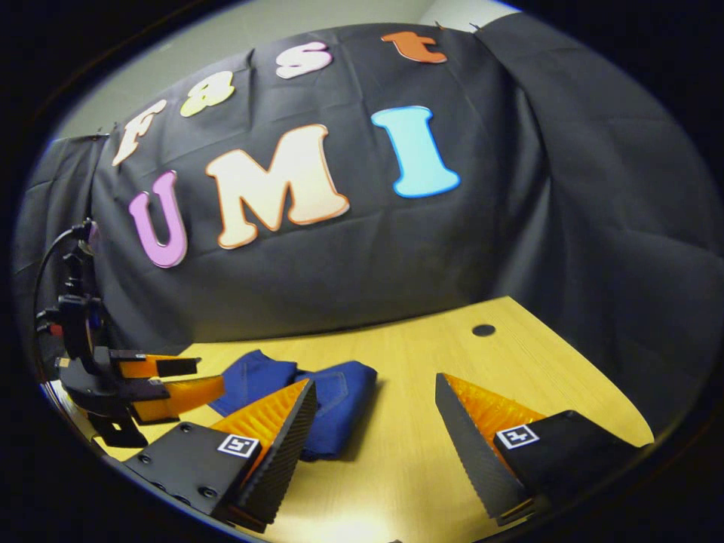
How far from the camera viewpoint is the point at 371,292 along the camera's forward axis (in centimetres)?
64.0

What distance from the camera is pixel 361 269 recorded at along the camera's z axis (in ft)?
2.039

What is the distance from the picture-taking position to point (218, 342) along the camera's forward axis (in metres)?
0.729

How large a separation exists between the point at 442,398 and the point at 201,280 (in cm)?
75.2

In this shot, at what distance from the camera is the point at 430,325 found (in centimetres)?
60.0

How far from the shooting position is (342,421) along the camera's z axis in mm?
277

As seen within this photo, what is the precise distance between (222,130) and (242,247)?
0.434 metres

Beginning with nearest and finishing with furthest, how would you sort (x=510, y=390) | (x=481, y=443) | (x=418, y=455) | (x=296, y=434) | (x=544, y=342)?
(x=481, y=443)
(x=296, y=434)
(x=418, y=455)
(x=510, y=390)
(x=544, y=342)

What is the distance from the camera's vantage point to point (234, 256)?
61.5cm

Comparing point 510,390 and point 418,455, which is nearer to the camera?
point 418,455

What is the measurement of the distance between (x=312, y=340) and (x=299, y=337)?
0.201 ft

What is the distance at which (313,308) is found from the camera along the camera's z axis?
2.166 feet

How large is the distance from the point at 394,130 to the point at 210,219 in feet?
1.890

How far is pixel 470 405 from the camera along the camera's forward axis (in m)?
0.097

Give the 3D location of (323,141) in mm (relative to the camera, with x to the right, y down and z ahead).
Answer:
(-107, -391, 551)

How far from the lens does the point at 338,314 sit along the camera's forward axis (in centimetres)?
66.6

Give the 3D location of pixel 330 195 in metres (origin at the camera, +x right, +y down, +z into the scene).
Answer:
(-0.080, -0.216, 0.577)

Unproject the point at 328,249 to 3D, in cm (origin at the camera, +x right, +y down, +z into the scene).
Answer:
(-8.6, -6.4, 60.9)

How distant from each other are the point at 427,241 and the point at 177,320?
905mm

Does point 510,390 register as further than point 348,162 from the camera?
No

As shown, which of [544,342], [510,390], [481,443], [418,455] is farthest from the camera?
[544,342]

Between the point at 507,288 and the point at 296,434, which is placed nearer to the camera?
the point at 296,434

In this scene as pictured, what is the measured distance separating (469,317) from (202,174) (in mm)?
894
